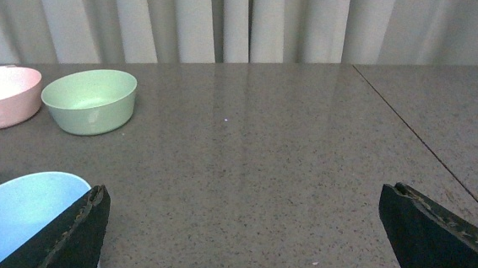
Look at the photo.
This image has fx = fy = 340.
TCP lateral offset to the green bowl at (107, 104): 12.8cm left
fingers to the green bowl forward along the gripper's pointing direction: 27.5cm
